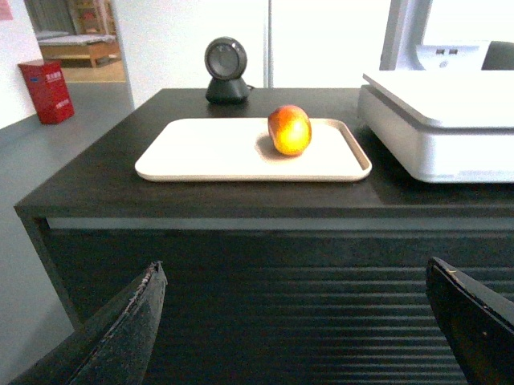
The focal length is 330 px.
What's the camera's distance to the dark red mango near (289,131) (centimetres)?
43.9

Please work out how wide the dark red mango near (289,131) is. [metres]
0.059

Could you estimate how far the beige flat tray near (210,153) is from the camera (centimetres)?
47.9

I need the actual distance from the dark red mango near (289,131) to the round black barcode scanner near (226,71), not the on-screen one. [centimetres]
34.8

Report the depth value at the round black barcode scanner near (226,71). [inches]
27.8

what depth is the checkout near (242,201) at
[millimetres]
365

